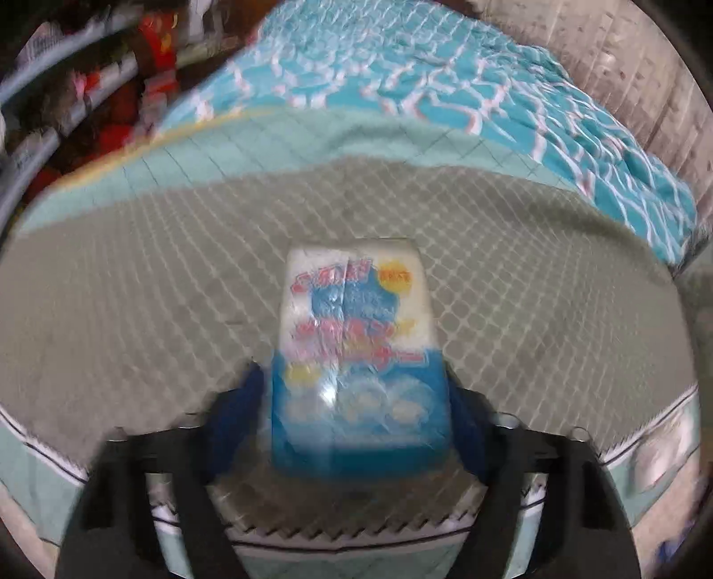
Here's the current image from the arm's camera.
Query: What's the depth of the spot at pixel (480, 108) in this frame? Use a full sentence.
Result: The spot at pixel (480, 108) has a depth from the camera of 25.1 centimetres.
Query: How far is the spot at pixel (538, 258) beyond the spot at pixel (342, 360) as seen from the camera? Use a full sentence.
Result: The distance from the camera to the spot at pixel (538, 258) exceeds that to the spot at pixel (342, 360) by 7.6 centimetres.
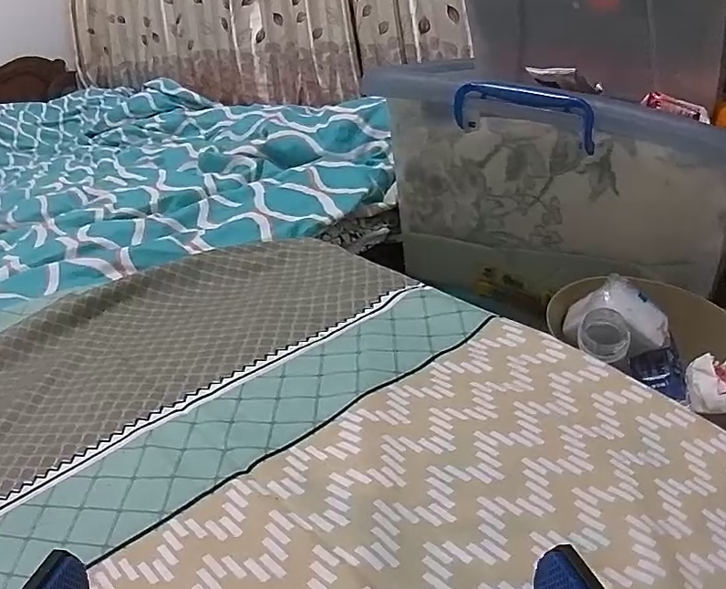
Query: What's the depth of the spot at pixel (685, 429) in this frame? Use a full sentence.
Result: The spot at pixel (685, 429) has a depth from the camera of 30.8 centimetres.
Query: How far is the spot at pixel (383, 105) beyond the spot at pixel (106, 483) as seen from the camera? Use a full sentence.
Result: The distance from the camera to the spot at pixel (383, 105) exceeds that to the spot at pixel (106, 483) by 63.2 centimetres.
